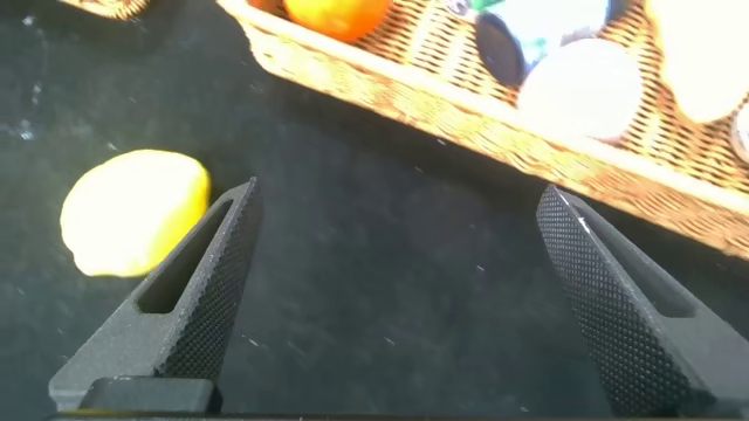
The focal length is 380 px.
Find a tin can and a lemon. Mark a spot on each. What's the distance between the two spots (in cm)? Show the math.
Tin can: pixel (523, 27), depth ≈ 21.7 cm
Lemon: pixel (136, 200), depth ≈ 21.9 cm
Offset across the image ≈ 24.5 cm
Depth offset = 21.9 - 21.7 = 0.2 cm
Total distance = √(offset across the image² + depth offset²) = √(24.5² + 0.2²) = 24.5 cm
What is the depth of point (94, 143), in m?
0.274
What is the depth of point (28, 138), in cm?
27.7
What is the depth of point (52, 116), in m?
0.278
